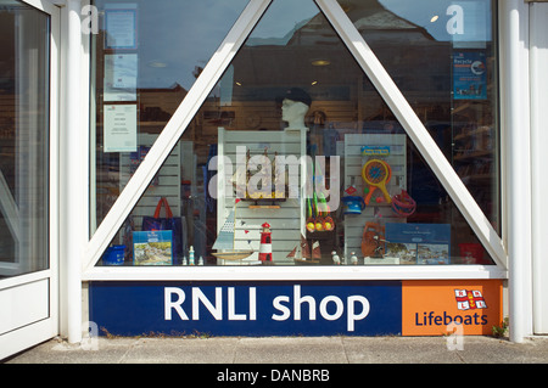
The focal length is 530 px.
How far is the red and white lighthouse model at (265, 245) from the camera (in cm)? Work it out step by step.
Edge pixels: (265, 222), (265, 262)
Real size ≈ 40.8 cm
Size in pixels = 262 - 222 = 40 px
Depth = focal length · real size / size in pixels = 530 · 40.8 / 40 = 540.6 cm
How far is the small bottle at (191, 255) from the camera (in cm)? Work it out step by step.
Edge pixels: (191, 245), (191, 265)
Real size ≈ 20.2 cm
Size in pixels = 265 - 245 = 20 px
Depth = focal length · real size / size in pixels = 530 · 20.2 / 20 = 535.3 cm
